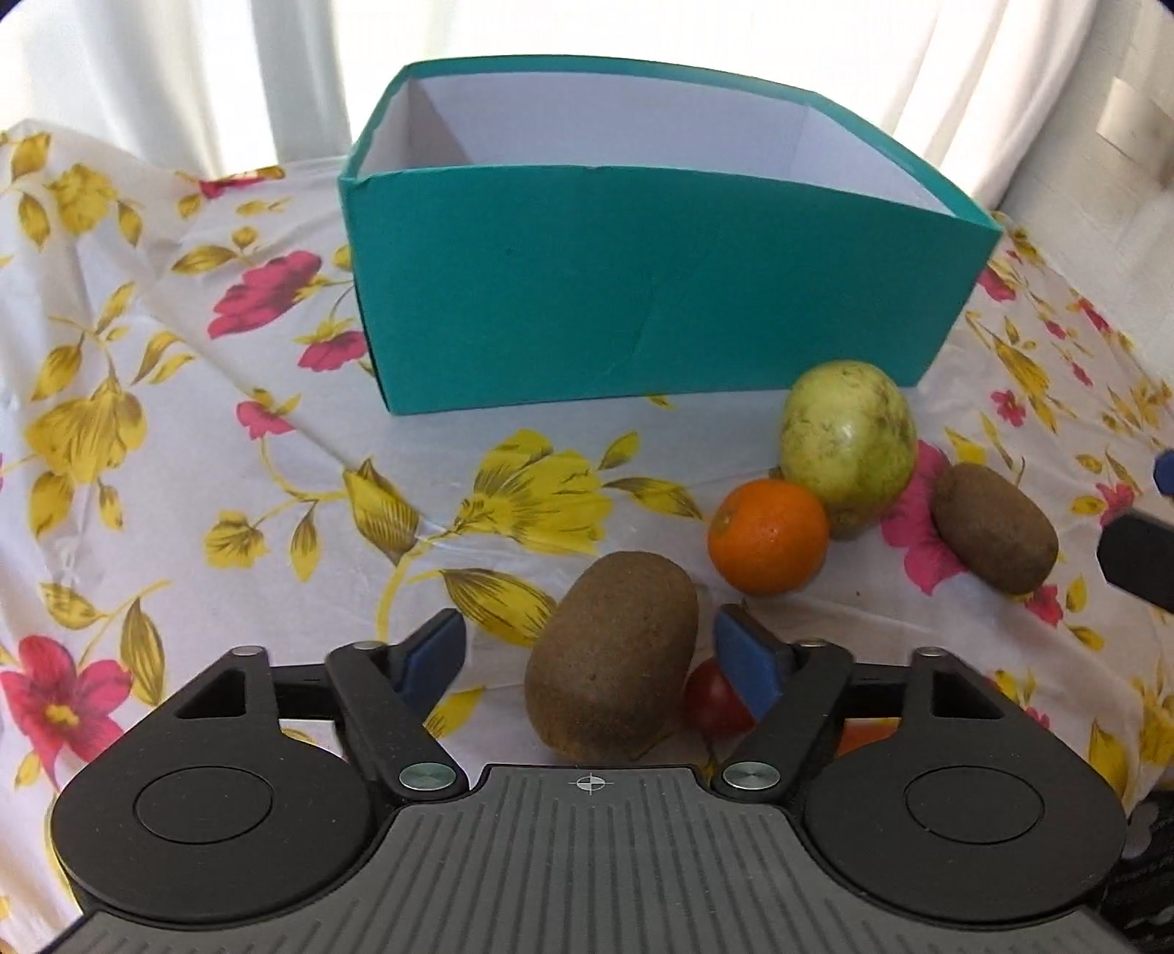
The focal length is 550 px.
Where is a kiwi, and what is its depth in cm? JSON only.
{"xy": [613, 661], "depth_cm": 13.7}
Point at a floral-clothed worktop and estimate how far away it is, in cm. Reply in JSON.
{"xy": [184, 456], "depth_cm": 19.3}
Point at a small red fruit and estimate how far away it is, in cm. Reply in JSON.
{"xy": [712, 698], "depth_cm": 15.0}
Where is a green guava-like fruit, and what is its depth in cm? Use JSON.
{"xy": [848, 445], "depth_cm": 17.2}
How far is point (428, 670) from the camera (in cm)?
11.0
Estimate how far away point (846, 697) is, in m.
0.085
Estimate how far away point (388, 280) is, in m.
0.168
